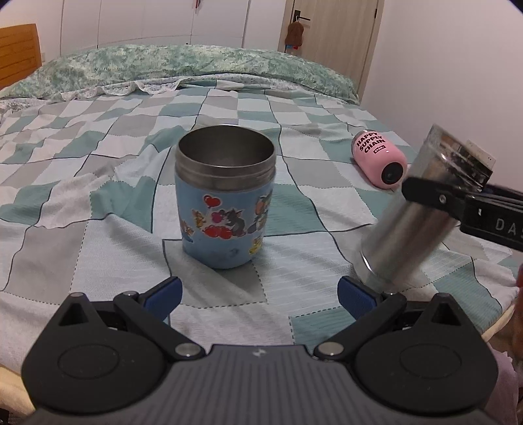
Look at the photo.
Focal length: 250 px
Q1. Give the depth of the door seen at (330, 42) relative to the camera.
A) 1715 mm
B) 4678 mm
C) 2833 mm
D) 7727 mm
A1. A

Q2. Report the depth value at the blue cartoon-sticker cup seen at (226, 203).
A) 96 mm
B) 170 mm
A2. B

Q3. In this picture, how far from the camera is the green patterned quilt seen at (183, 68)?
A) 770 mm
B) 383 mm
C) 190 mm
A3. A

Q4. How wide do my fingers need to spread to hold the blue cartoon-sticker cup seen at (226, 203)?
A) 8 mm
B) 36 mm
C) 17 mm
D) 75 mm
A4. D

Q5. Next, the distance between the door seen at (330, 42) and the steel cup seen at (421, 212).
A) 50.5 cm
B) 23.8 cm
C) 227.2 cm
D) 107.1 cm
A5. C

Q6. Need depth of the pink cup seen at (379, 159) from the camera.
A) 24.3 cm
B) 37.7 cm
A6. B

